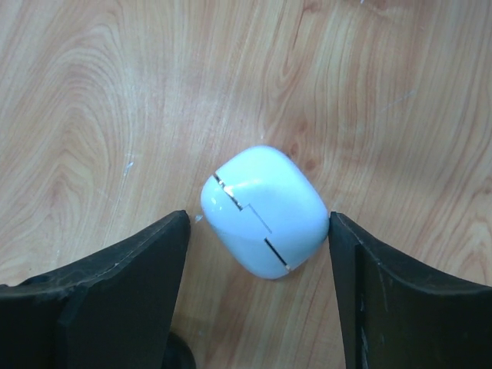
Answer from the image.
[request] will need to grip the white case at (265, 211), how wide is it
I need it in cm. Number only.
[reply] 4.4
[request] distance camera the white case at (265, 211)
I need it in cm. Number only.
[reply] 13.1
